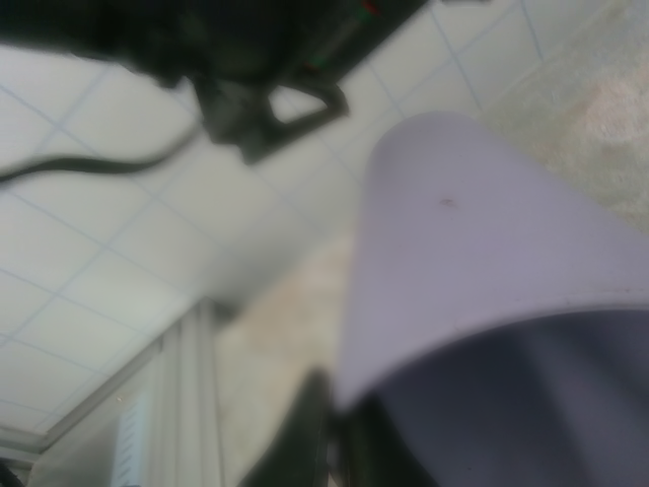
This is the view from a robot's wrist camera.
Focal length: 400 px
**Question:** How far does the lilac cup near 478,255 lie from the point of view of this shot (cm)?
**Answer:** 7.3

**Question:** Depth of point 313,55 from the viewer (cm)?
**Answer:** 13.1

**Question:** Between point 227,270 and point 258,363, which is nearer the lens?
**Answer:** point 258,363

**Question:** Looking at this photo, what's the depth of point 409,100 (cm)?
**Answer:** 36.3

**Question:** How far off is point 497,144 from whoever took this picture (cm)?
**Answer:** 13.2

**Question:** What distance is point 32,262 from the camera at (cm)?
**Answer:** 34.8

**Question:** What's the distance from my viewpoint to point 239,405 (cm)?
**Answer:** 30.7

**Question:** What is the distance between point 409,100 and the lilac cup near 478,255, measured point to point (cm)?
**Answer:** 32.3

